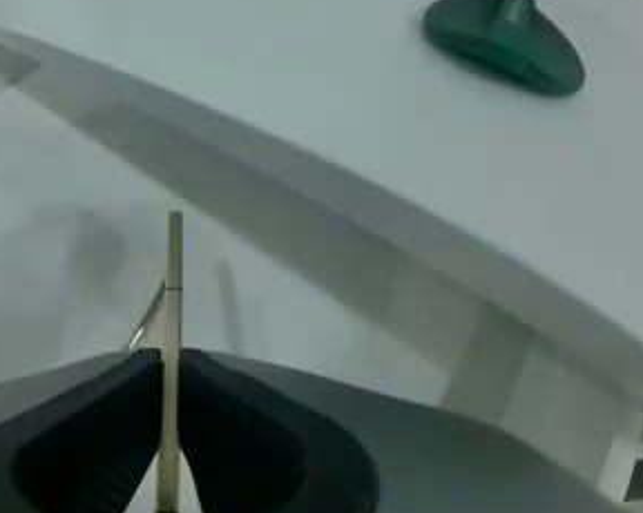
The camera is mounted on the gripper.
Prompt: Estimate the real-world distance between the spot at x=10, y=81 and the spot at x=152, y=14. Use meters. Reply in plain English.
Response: Around 0.332 meters, point to point.

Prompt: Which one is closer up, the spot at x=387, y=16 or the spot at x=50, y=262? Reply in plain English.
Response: The spot at x=387, y=16 is nearer.

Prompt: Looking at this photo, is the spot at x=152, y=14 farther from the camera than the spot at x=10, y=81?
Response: nope

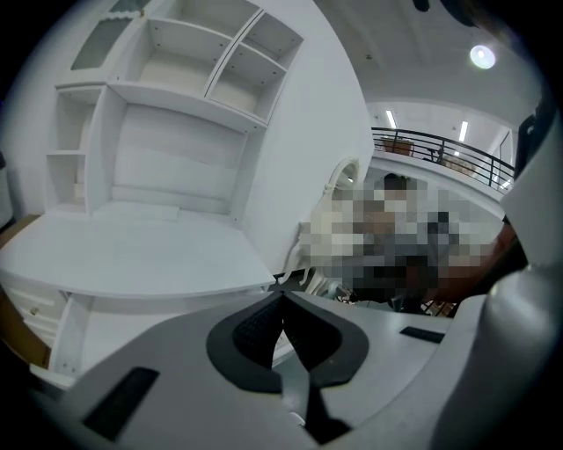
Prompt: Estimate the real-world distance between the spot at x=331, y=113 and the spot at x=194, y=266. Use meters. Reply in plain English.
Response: Around 1.439 meters, point to point.

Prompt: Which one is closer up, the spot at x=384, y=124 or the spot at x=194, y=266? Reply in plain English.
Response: The spot at x=194, y=266 is nearer.

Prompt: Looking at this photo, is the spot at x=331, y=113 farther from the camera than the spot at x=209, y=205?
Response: yep

